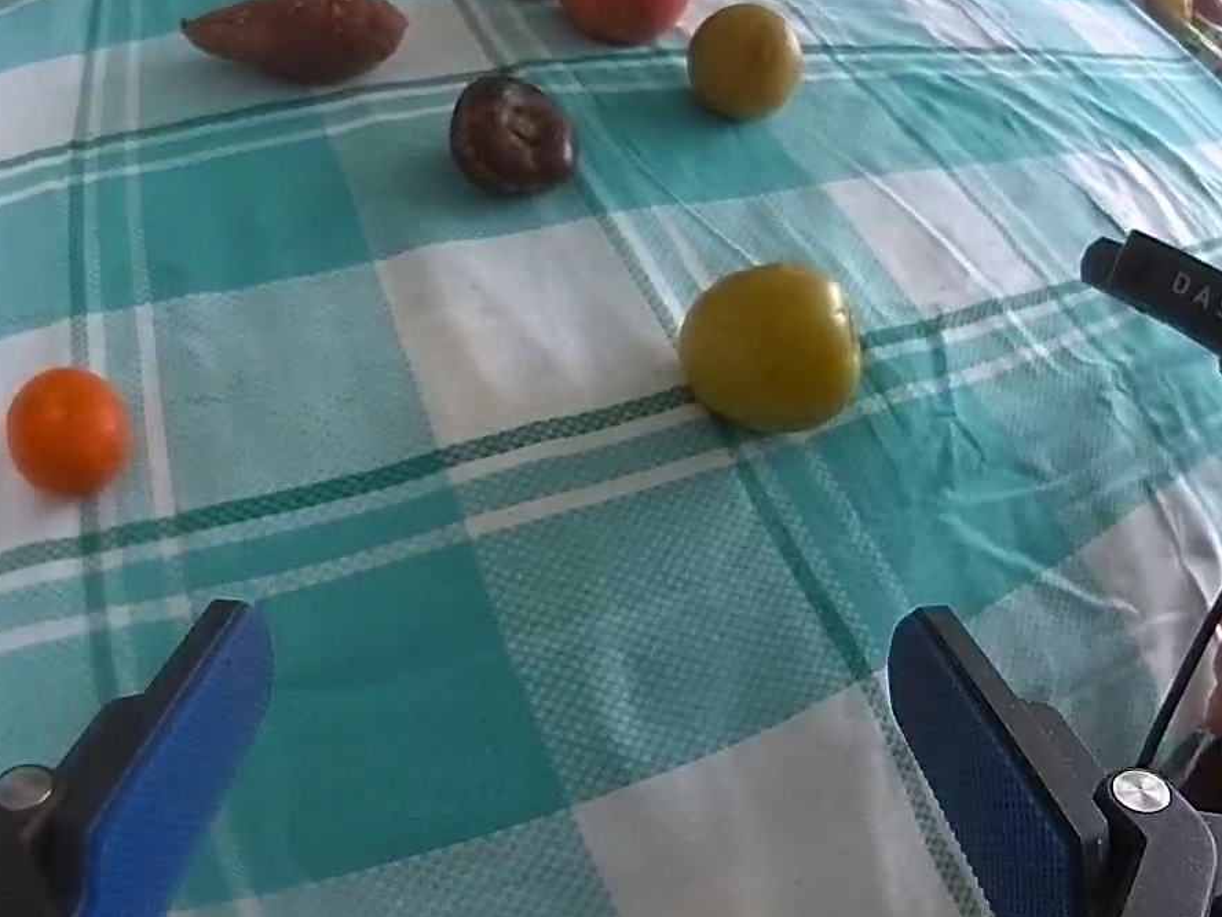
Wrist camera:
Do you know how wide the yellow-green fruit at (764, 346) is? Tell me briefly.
Around 1.9 in, I'd say.
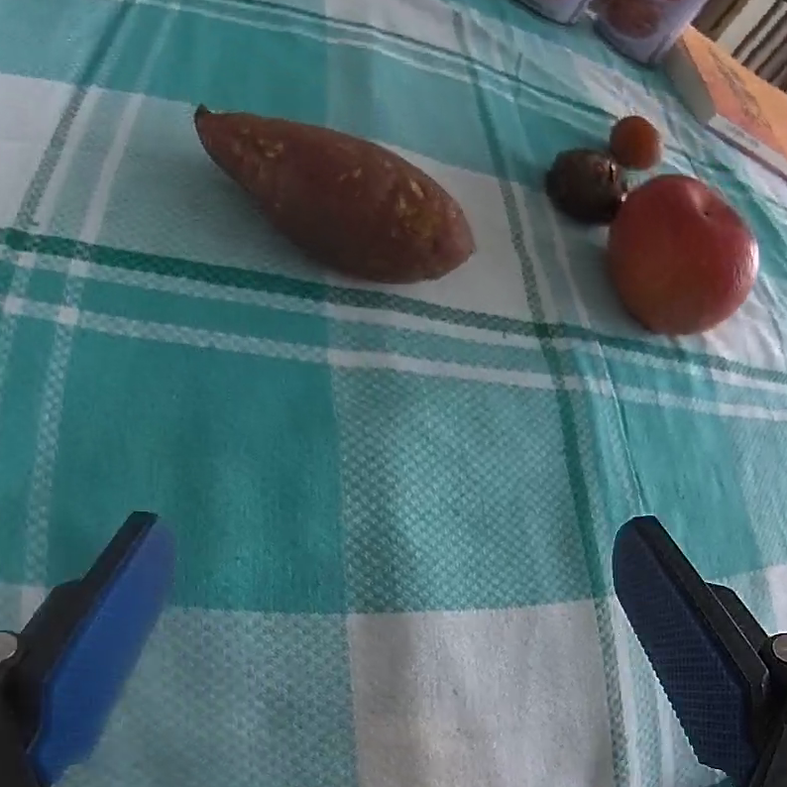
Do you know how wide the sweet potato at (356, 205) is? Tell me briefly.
Around 1.5 in, I'd say.
